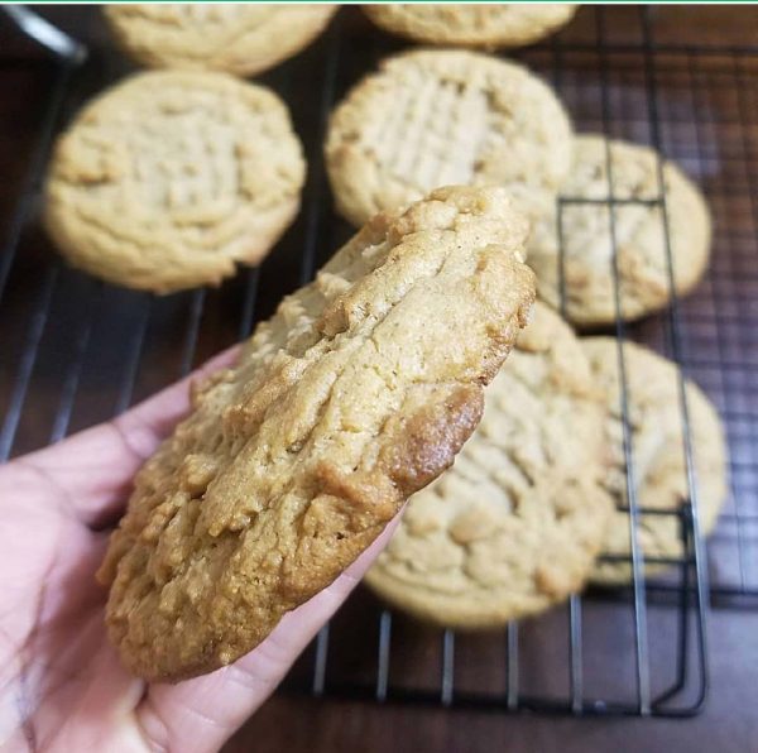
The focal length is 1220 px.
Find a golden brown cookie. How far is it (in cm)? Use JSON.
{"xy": [316, 431], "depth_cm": 18.9}
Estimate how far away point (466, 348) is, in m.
0.189
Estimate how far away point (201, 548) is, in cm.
20.2
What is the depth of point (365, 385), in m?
0.188
